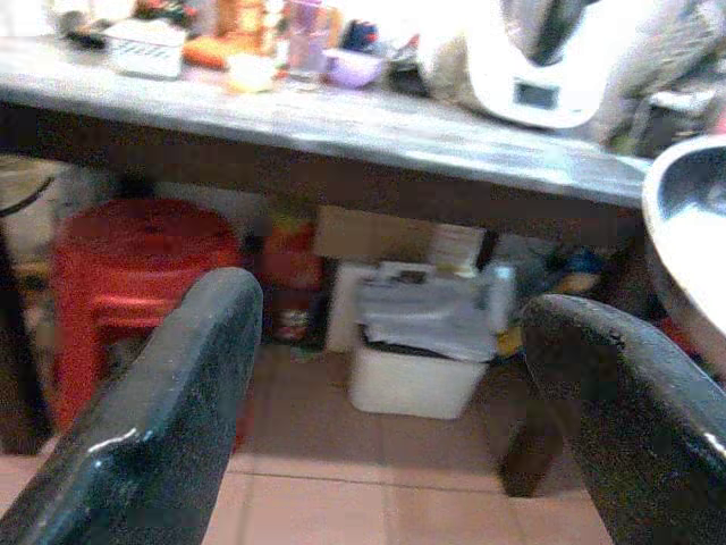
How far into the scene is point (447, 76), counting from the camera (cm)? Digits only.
107.9
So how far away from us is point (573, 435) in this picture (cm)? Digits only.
8.6
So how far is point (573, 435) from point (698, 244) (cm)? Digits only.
19.2
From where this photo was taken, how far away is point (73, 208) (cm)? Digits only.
106.2
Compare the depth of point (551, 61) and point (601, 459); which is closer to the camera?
point (601, 459)
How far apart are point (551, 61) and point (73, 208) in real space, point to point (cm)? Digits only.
110.6
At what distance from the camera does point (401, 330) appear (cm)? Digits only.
101.0
